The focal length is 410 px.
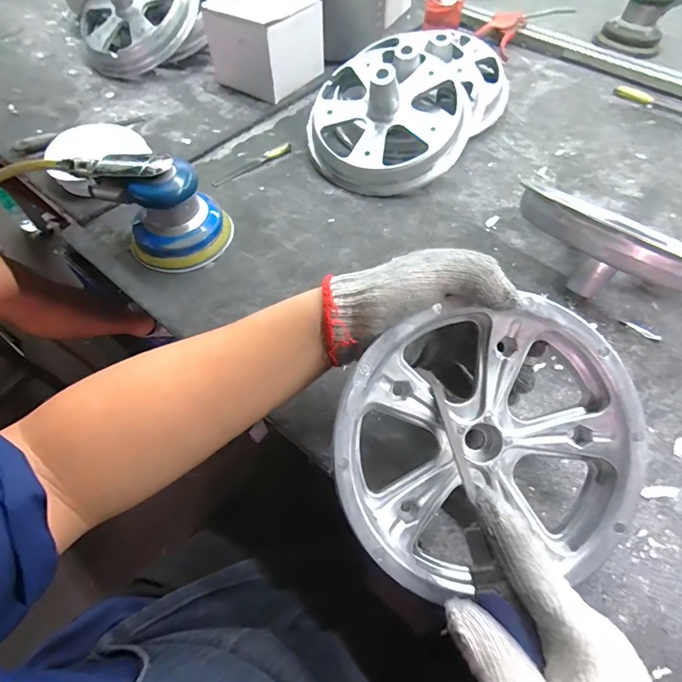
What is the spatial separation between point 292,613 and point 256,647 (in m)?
0.07

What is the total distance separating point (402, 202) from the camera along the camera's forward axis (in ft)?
1.73

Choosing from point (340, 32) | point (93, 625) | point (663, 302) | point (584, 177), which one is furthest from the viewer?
point (340, 32)

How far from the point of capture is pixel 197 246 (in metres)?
0.46

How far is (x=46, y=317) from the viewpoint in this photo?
28.85 inches

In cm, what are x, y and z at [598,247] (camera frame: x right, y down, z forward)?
(21.5, -7.8, 34.4)

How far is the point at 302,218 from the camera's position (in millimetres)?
515

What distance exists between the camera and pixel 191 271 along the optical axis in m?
0.47

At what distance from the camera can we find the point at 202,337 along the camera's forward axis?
30.1cm

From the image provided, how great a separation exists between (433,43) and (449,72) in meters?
0.06

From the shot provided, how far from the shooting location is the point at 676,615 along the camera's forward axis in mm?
295

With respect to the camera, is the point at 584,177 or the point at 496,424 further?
the point at 584,177

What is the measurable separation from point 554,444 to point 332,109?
0.48 meters

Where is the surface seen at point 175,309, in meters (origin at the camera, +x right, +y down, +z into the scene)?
(-0.178, -0.033, 0.443)

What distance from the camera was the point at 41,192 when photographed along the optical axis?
0.55 metres

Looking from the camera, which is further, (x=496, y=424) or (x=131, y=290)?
(x=131, y=290)

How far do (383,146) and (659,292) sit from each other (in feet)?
1.17

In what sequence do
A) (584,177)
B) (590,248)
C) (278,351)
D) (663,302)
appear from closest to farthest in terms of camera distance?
1. (278,351)
2. (590,248)
3. (663,302)
4. (584,177)

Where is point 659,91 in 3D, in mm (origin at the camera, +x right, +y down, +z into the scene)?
(511, -401, 662)

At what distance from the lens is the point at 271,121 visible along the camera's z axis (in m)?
0.62

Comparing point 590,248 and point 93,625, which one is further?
point 93,625

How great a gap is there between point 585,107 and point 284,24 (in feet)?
1.53

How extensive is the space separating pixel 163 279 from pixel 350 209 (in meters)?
0.24
